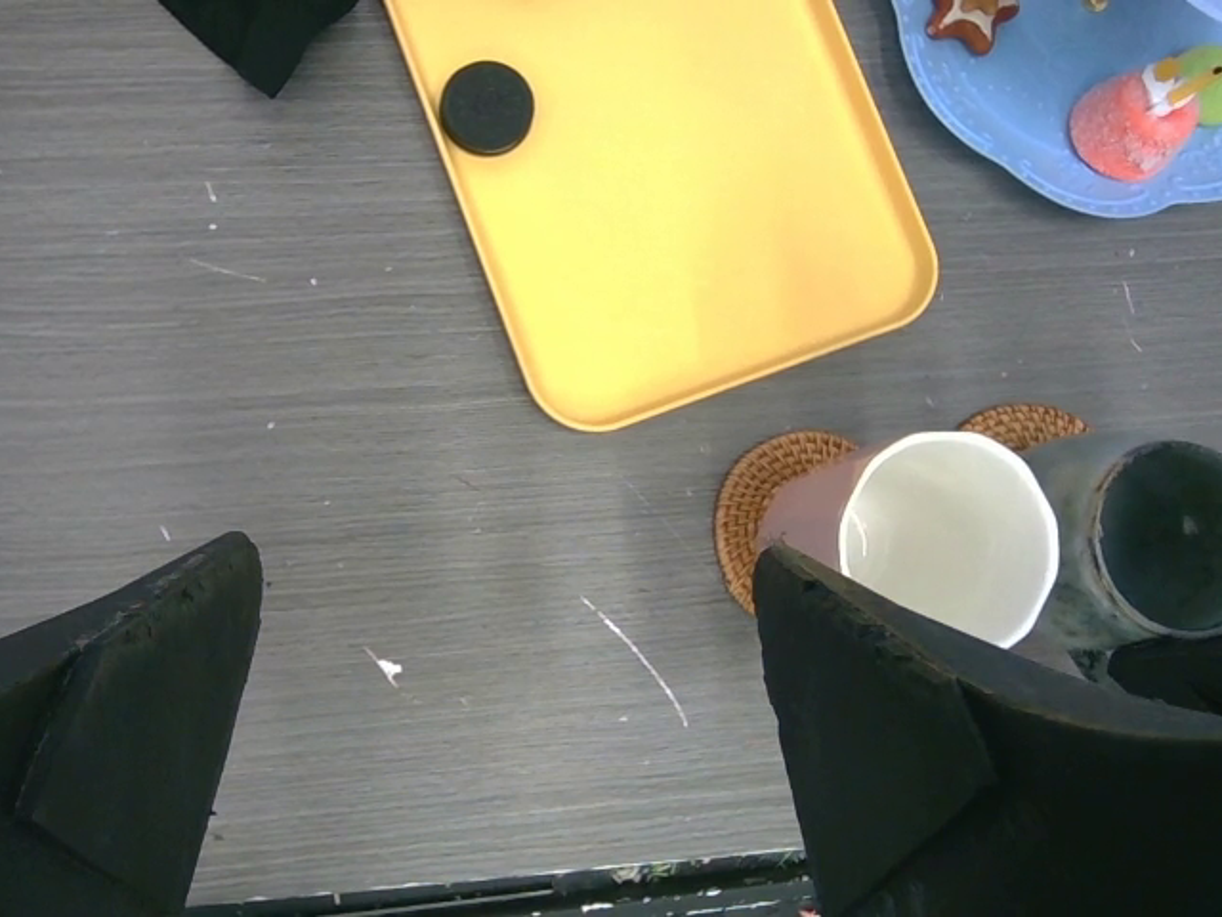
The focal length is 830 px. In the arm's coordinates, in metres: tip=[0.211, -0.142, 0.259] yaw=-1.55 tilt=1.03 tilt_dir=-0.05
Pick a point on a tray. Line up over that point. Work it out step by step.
Tray: pixel (703, 243)
Going straight down, the gripper lands at: (449, 580)
Offset right in the picture ~ 0.127 m
Offset up in the picture ~ 0.167 m
Picture right, in the arm's axes = (cos(yaw), sin(yaw)) = (cos(-1.55), sin(-1.55)) = (0.021, -1.000)
Picture up, in the arm's axes = (-sin(yaw), cos(yaw)) = (1.000, 0.021)
Move = offset right * picture right + offset up * picture up = 0.127 * (0.021, -1.000) + 0.167 * (1.000, 0.021) = (0.170, -0.123) m
Target = tip + move = (0.211, -0.142) + (0.170, -0.123) = (0.381, -0.265) m
Distance to move = sqrt(0.170**2 + (-0.123)**2) = 0.210 m
Lined up before moving (within 0.02 m)? 0.210 >= 0.02, so no
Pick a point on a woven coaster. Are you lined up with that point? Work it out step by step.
Woven coaster: pixel (1024, 425)
Going straight down, the gripper lands at: (449, 580)
Offset right in the picture ~ 0.293 m
Offset up in the picture ~ 0.077 m
Picture right, in the arm's axes = (cos(yaw), sin(yaw)) = (cos(-1.55), sin(-1.55)) = (0.021, -1.000)
Picture up, in the arm's axes = (-sin(yaw), cos(yaw)) = (1.000, 0.021)
Move = offset right * picture right + offset up * picture up = 0.293 * (0.021, -1.000) + 0.077 * (1.000, 0.021) = (0.083, -0.291) m
Target = tip + move = (0.211, -0.142) + (0.083, -0.291) = (0.294, -0.433) m
Distance to move = sqrt(0.083**2 + (-0.291)**2) = 0.303 m
Lined up (within 0.02 m)? 0.303 >= 0.02, so no
